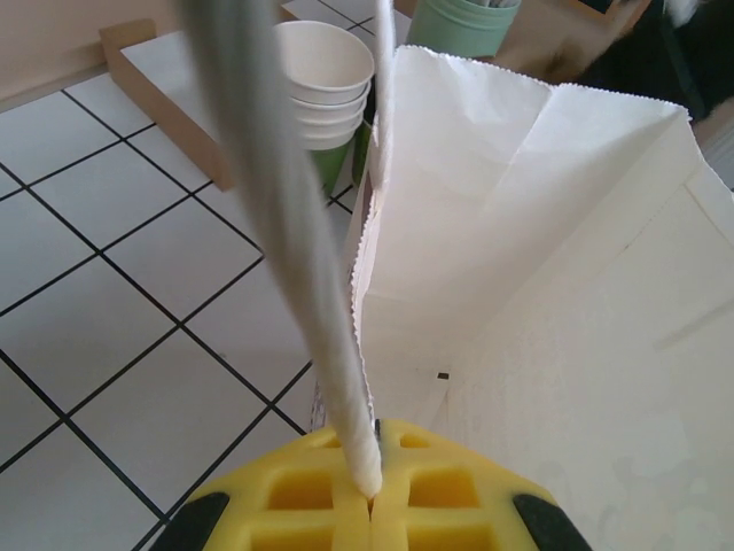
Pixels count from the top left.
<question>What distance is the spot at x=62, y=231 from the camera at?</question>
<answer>Somewhere near 0.389 meters.</answer>
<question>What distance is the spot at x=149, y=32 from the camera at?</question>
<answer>Somewhere near 0.499 meters.</answer>
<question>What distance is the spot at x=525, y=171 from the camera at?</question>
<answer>Somewhere near 0.191 meters.</answer>
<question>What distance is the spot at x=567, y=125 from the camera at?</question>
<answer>Somewhere near 0.173 meters.</answer>
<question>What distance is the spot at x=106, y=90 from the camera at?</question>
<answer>Somewhere near 0.491 meters.</answer>
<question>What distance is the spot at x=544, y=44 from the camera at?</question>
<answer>Somewhere near 0.681 meters.</answer>
